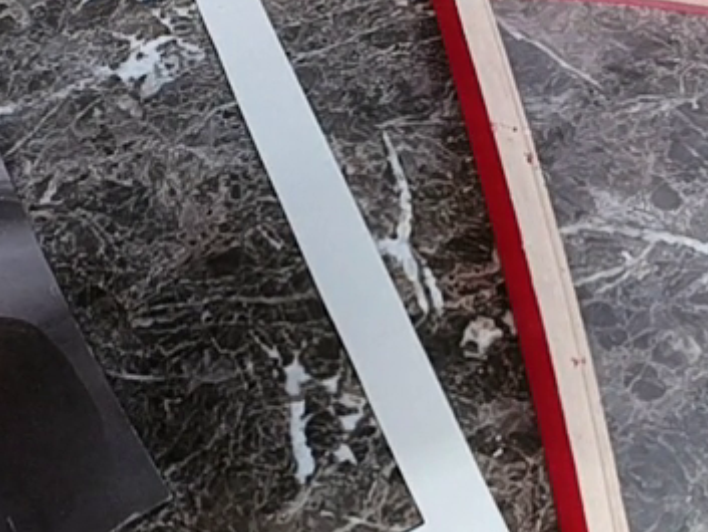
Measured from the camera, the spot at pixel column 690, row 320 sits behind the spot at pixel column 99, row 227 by 3.5 cm.
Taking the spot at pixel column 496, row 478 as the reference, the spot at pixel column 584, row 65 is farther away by 6.8 cm.
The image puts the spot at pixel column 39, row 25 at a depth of 24.3 cm.
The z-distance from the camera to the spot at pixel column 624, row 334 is 24.9 cm.
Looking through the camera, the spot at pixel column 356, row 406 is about 22.0 cm away.
